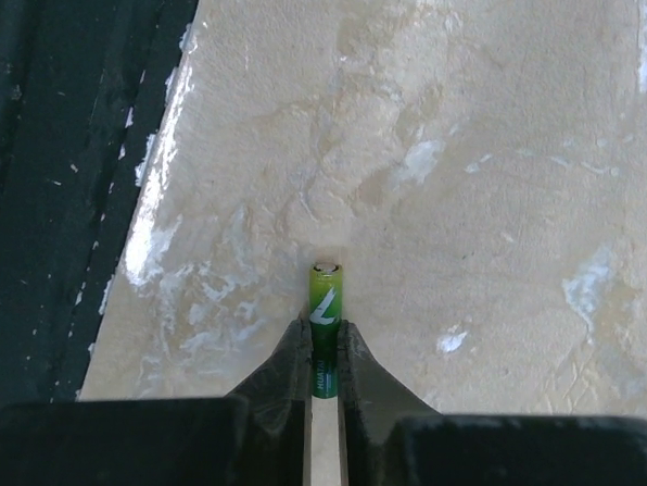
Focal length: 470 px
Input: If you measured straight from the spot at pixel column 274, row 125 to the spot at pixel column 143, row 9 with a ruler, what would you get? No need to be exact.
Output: around 2in
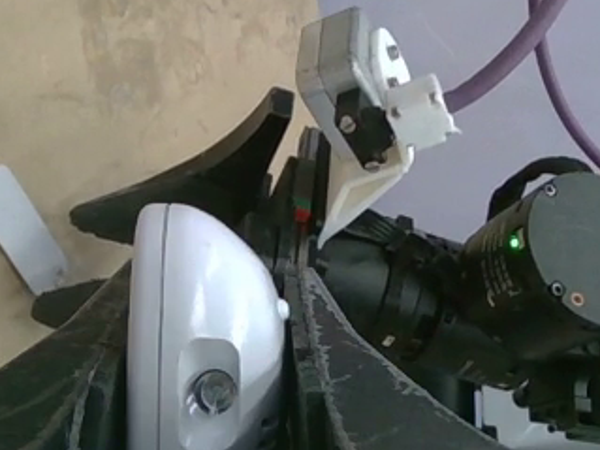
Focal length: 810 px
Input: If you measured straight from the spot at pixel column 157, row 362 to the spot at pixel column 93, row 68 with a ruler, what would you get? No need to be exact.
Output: around 14in
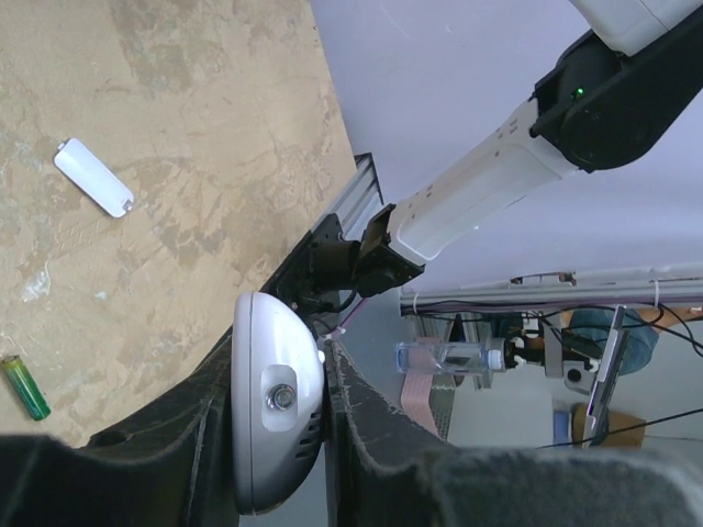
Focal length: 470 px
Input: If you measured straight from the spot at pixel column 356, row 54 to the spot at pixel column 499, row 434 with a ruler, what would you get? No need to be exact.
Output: around 107in
